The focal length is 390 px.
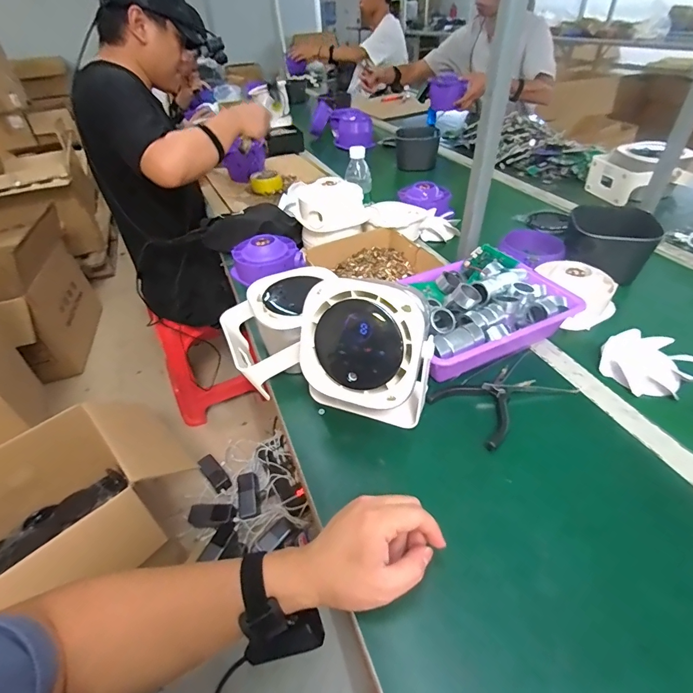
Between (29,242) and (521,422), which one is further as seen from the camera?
(29,242)

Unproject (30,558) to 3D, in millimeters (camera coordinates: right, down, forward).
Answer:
(-620, 415, 769)

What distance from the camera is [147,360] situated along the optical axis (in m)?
1.764

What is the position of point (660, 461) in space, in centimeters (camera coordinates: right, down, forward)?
(36.5, 13.3, 45.7)

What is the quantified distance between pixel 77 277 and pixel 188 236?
4.506 feet

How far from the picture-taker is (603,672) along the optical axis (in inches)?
12.77

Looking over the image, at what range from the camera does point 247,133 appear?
1004mm

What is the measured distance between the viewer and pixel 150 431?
1.146 m

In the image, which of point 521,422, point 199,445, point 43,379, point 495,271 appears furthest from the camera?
point 43,379

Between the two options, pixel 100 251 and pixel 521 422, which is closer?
pixel 521 422

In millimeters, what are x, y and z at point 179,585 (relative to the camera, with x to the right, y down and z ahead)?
(-150, 215, 352)

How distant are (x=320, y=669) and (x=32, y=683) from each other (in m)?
0.339

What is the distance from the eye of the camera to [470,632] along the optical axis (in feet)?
1.176

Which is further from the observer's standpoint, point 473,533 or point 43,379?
point 43,379

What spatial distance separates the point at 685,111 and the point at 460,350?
66.9cm

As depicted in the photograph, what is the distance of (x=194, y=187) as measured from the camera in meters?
1.170

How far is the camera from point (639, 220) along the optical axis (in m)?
0.721

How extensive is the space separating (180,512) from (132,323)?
923 mm

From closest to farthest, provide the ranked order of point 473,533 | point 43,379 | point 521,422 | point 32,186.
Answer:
point 473,533 → point 521,422 → point 43,379 → point 32,186

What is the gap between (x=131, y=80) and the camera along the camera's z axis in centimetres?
98.2

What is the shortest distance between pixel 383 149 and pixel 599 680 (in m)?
1.595

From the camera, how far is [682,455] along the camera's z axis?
0.463 m

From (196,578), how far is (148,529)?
26.44 inches
